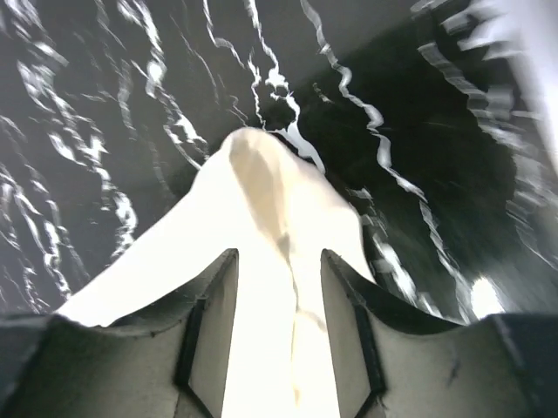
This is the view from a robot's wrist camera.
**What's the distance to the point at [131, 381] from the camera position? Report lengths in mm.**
Somewhere near 53 mm.

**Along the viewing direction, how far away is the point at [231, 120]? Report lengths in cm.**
The point at [231, 120] sits about 19.5 cm away.

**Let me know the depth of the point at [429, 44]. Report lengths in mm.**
143 mm, roughly.

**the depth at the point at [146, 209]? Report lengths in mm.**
Maybe 245 mm.

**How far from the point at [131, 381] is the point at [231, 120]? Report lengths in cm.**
About 16.2 cm apart.

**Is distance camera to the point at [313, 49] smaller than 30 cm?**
Yep

